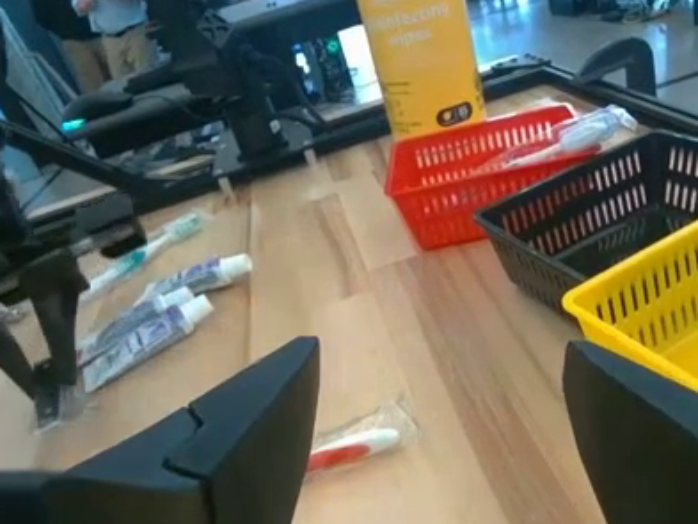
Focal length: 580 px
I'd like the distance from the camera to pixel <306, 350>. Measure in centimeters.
9.7 cm

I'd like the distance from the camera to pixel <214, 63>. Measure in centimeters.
62.7 cm

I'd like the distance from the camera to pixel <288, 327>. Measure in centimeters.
40.6 cm

